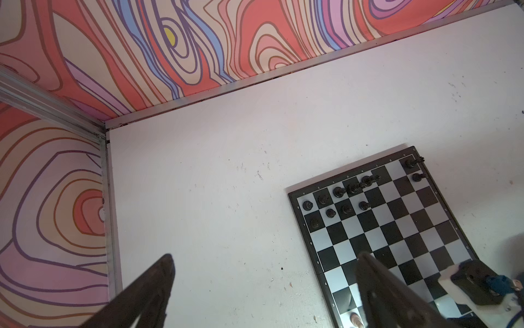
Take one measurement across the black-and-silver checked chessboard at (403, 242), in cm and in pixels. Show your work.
Actual size ≈ 27.6 cm
Edge pixels: (317, 274), (456, 224)
Apparent size = √((456 − 317)² + (274 − 224)²) = 148 px
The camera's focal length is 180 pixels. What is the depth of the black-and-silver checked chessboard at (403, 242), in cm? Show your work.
Distance = focal length × actual size ÷ apparent size = 180 × 27.6 ÷ 148 = 33.6 cm
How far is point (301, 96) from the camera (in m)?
0.439
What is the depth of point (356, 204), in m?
0.354
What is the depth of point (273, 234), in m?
0.360
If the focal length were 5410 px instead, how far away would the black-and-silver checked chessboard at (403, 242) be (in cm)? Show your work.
Distance = focal length × actual size ÷ apparent size = 5410 × 27.6 ÷ 148 = 1008.9 cm
